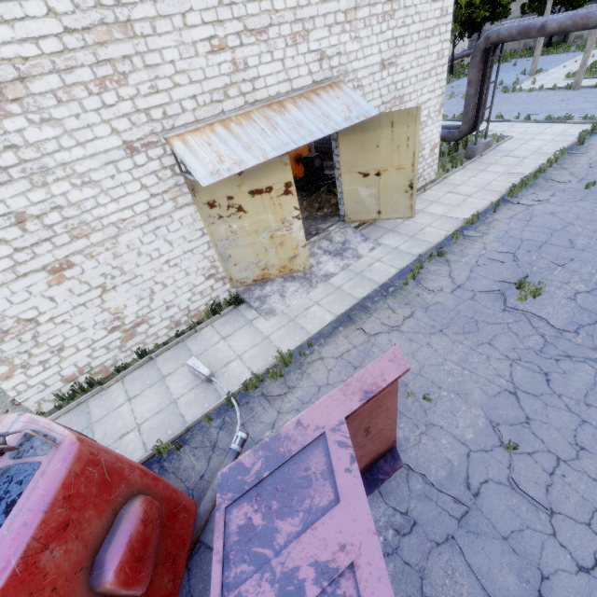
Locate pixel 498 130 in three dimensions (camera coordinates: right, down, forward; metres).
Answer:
(12.66, -10.66, 18.89)

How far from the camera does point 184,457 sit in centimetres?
669

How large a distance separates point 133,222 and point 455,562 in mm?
9582

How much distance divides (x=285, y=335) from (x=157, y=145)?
6.01 metres

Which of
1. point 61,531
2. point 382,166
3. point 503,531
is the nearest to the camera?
point 61,531

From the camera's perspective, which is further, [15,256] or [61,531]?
[15,256]

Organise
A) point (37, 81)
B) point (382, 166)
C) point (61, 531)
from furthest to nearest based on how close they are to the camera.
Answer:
1. point (382, 166)
2. point (37, 81)
3. point (61, 531)

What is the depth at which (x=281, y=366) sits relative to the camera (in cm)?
763

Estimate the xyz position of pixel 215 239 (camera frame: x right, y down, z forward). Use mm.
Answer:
(-2591, -1859, 9367)

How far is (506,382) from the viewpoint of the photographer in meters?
6.55

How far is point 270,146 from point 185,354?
254 inches

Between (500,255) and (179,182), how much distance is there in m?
10.1

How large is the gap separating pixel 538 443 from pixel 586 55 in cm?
2960

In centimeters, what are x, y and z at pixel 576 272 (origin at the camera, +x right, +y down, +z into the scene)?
(800, -74, 858)

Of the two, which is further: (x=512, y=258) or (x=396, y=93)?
(x=396, y=93)

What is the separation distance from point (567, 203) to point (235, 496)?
1472 centimetres

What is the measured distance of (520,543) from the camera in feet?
15.1

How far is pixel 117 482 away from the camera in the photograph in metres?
4.04

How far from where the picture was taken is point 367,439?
4930 mm

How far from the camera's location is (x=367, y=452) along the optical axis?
5.21 metres

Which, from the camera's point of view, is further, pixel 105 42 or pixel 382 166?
pixel 382 166

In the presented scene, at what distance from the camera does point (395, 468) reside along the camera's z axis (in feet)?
18.4

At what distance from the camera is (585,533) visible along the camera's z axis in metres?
4.55
